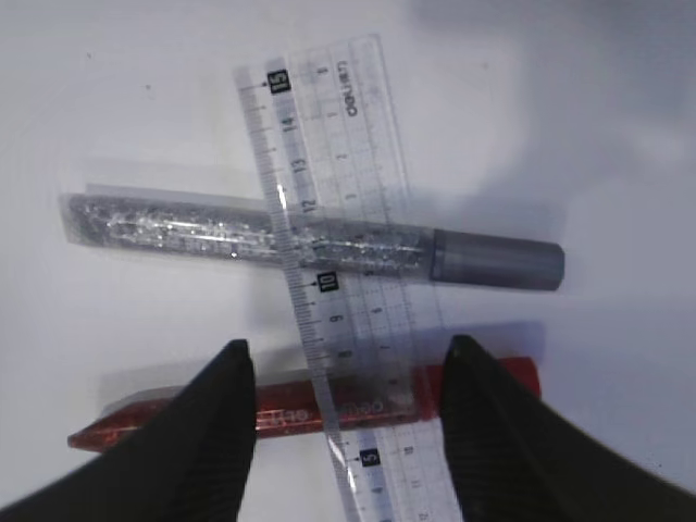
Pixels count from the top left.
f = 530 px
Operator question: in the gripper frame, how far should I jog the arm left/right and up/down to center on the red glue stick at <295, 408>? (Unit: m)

left: 0.013, down: 0.028

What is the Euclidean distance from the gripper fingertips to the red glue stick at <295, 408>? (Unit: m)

0.034

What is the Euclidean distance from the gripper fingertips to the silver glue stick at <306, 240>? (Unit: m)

0.031

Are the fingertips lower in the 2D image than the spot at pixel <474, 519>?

no

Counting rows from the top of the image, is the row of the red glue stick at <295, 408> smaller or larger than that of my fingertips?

larger

